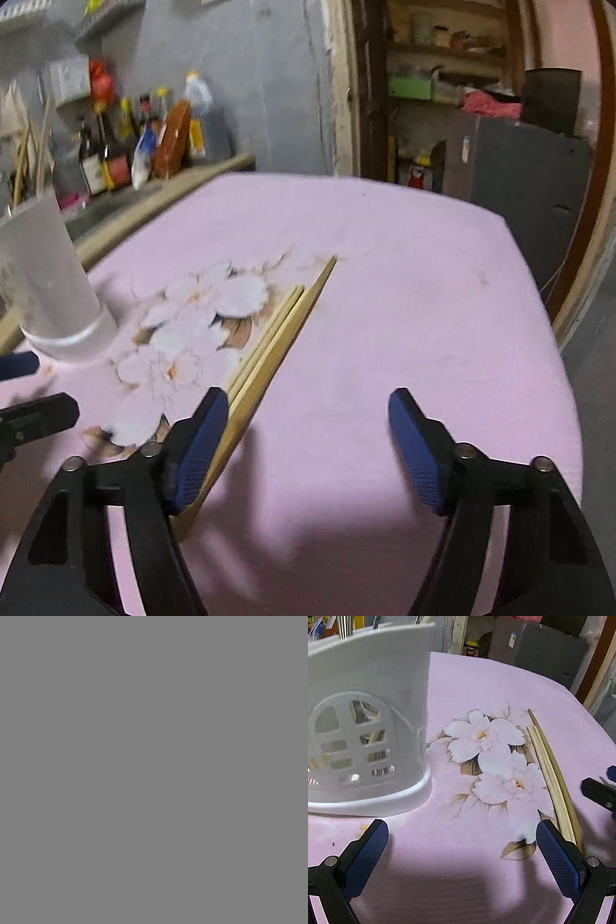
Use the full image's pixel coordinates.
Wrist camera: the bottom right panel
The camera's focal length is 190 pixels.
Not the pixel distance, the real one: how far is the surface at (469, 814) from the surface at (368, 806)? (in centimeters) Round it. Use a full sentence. The surface at (469, 814) and the surface at (368, 806) are 8 centimetres apart.
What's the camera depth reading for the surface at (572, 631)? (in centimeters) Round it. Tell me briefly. The depth of the surface at (572, 631) is 80 centimetres.
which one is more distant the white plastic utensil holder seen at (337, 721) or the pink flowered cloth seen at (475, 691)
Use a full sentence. For the white plastic utensil holder seen at (337, 721) versus the pink flowered cloth seen at (475, 691), the deeper object is the pink flowered cloth.
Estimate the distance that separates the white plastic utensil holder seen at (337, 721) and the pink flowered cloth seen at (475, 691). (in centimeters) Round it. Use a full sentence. The segment joining the white plastic utensil holder seen at (337, 721) and the pink flowered cloth seen at (475, 691) has a length of 25 centimetres.
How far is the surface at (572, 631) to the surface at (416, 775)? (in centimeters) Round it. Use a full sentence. The distance separating the surface at (572, 631) and the surface at (416, 775) is roughly 134 centimetres.
